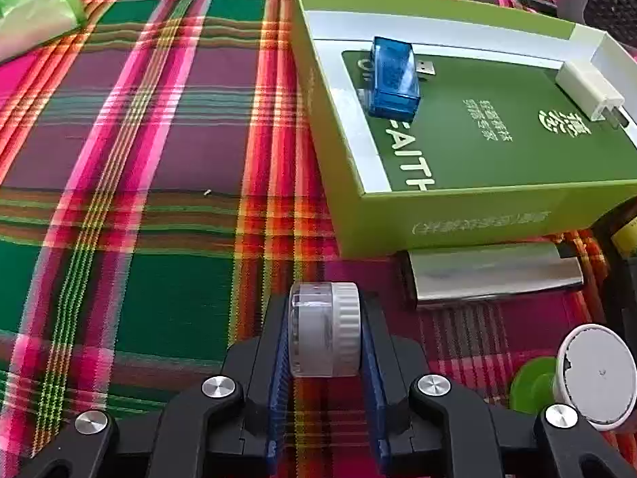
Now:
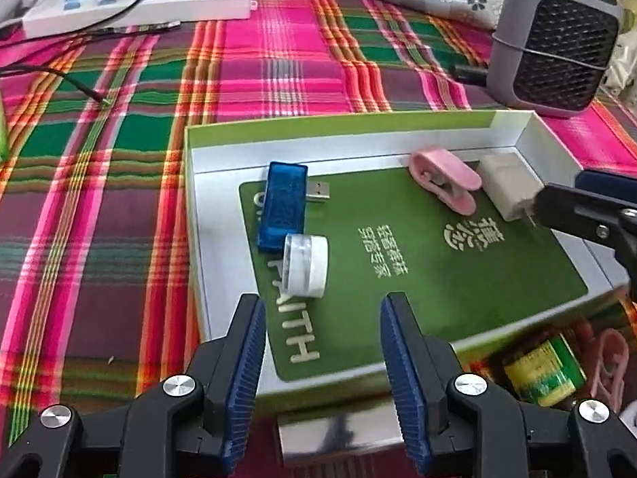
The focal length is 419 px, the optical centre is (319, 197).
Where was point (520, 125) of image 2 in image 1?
[596, 42]
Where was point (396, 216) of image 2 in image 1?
[495, 96]
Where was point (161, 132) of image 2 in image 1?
[255, 8]
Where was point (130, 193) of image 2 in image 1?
[225, 50]
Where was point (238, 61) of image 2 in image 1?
out of view
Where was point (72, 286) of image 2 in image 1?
[160, 126]
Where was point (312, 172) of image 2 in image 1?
[416, 51]
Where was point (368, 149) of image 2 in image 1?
[465, 40]
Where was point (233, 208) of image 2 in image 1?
[338, 69]
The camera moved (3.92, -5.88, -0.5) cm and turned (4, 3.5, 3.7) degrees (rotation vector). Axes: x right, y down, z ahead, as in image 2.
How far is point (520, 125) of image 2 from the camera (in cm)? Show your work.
Same point in image 1: (596, 42)
Lens distortion: too large to triangulate
Estimated depth ≈ 28.2 cm
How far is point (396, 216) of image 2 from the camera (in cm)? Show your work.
Same point in image 1: (495, 96)
Lens distortion: too large to triangulate
Estimated depth ≈ 23.3 cm
